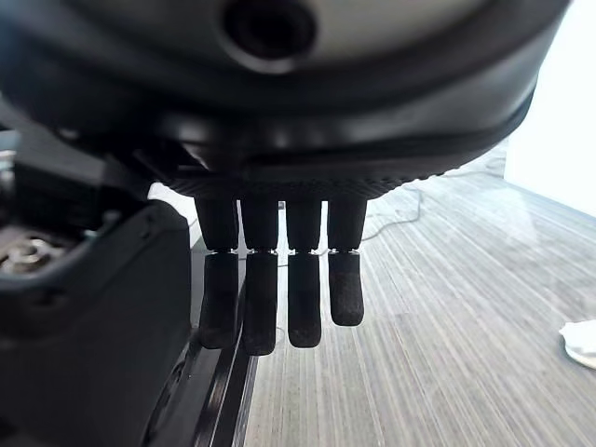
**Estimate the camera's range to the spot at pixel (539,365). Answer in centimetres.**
64.0

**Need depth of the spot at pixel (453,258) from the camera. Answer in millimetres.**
1009

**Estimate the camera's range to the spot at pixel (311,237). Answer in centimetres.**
13.6

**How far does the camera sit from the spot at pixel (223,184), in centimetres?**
7.3

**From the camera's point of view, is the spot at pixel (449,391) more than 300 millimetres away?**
Yes.

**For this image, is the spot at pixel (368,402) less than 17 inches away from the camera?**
No.

